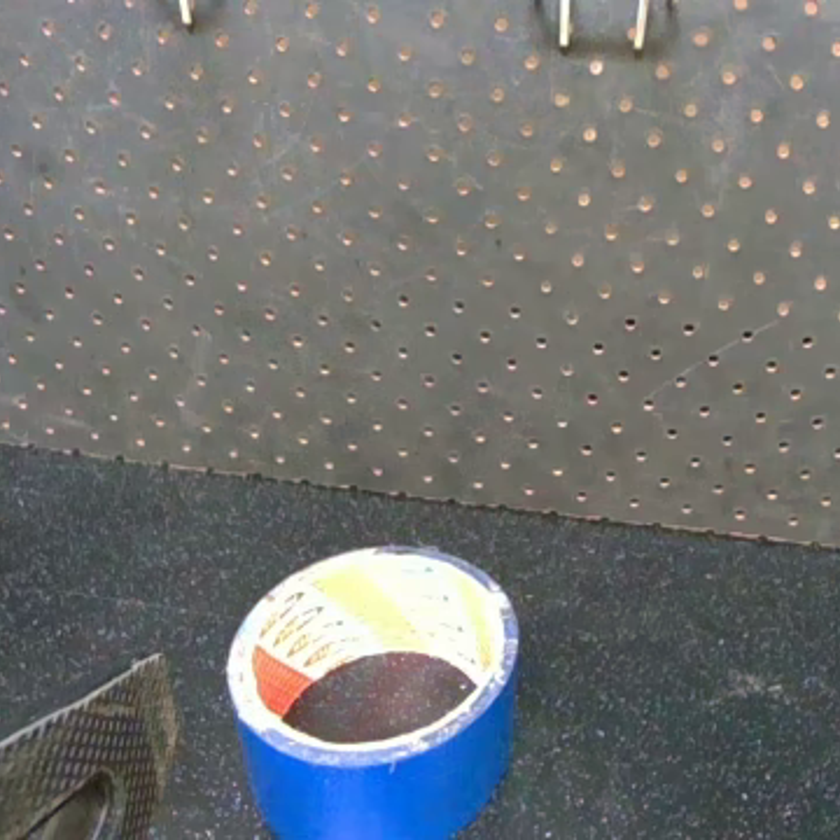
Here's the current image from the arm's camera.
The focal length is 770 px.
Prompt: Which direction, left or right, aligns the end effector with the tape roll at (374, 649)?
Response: Left, no doubt.

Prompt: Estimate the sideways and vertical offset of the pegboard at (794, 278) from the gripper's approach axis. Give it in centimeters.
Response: Aligning the claw with the pegboard at (794, 278) in the gripper frame takes 10.6 centimeters right and 2.2 centimeters down.

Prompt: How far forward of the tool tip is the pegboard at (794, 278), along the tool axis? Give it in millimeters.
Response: The pegboard at (794, 278) is 238 millimeters ahead.

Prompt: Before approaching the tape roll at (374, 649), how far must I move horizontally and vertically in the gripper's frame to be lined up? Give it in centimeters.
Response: Move the gripper 6.3 centimeters left and 14.6 centimeters down.

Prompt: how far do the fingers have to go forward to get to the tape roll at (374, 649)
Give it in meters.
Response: About 0.149 meters along the axis.

